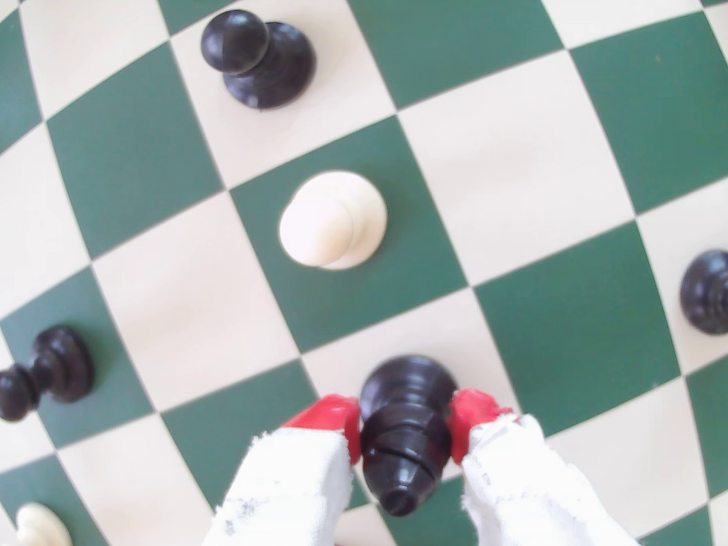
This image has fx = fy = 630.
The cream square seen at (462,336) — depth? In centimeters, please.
12.2 centimeters.
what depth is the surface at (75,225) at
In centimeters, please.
It's 12.7 centimeters away.
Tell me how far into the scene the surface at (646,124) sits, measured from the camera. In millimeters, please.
I'd say 113 millimeters.
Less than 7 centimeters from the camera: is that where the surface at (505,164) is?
no
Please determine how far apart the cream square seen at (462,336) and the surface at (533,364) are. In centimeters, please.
Estimated: 1.6 centimeters.
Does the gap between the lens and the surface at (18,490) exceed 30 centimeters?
no
